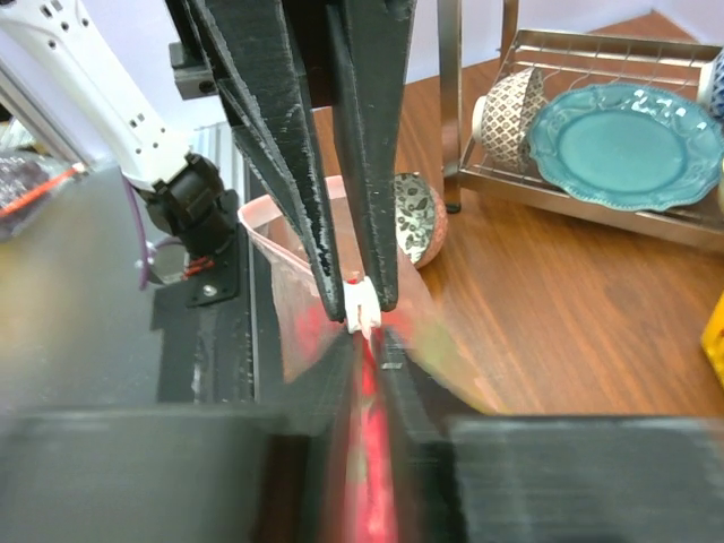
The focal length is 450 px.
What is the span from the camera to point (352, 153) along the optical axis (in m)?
0.115

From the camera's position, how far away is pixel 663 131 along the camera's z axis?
0.509 m

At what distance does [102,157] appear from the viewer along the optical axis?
776mm

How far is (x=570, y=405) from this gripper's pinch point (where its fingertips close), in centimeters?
33.7

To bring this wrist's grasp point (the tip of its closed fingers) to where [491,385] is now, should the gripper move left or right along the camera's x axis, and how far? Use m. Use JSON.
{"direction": "right", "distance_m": 0.120}

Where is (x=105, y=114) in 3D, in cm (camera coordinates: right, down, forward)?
(-25.0, -15.4, 41.4)

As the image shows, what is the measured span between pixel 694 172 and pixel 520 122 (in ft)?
0.623

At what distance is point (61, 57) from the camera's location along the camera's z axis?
1.218ft

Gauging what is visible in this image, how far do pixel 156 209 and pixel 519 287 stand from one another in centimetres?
41.5

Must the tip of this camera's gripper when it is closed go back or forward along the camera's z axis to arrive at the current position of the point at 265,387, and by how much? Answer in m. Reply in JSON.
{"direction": "back", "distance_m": 0.059}

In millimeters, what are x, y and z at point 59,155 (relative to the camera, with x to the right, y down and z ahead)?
(-525, -207, 740)

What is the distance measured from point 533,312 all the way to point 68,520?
19.02 inches

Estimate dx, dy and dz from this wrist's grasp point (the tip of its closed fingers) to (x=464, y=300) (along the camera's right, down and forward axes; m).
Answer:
(0.105, 0.006, 0.347)

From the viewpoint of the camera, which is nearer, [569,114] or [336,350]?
[336,350]

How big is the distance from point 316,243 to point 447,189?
1.509 feet

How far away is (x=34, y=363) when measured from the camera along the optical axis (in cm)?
55.2

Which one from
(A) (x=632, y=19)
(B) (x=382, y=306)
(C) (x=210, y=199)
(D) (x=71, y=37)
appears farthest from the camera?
(A) (x=632, y=19)

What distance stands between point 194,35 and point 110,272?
0.590 metres

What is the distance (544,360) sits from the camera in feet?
1.442

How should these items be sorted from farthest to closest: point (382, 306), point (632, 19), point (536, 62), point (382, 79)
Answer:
point (632, 19) > point (536, 62) > point (382, 306) > point (382, 79)

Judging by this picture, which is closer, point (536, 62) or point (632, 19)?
point (536, 62)

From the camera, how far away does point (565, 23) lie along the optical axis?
754 mm

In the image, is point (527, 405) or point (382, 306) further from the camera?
point (527, 405)

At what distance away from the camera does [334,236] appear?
120mm

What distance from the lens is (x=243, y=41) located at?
0.317 feet

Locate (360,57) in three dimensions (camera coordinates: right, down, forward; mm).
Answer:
(-2, -51, 103)

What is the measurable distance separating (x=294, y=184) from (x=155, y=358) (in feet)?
1.604
